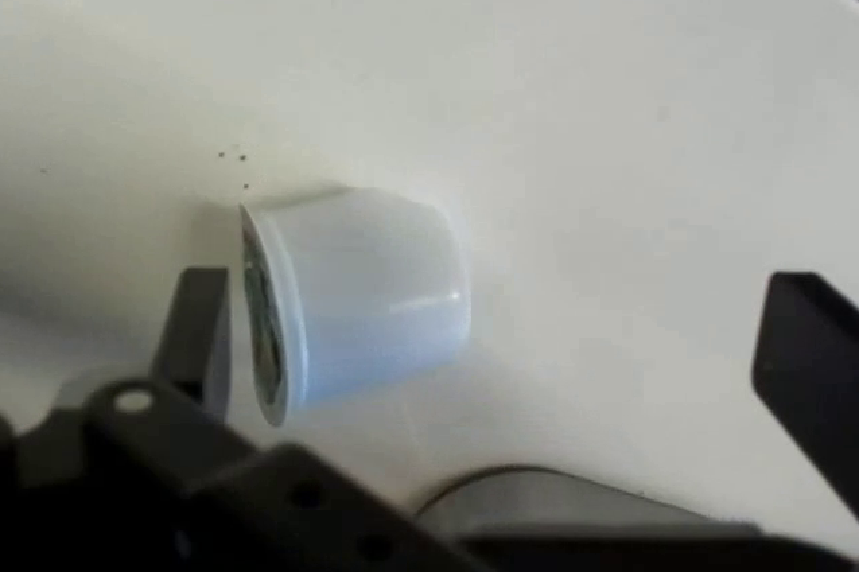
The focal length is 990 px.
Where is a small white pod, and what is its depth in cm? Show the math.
Pixel: (374, 298)
Endpoints: (336, 190), (371, 386)
Apparent span = √((371 − 336)² + (386 − 190)²) = 199 px
True span ≈ 4.7 cm
Depth = focal length × true span / apparent span = 990 × 4.7 / 199 = 23.4 cm
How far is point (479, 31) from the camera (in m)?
0.23
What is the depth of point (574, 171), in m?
0.24
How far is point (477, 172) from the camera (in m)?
0.24
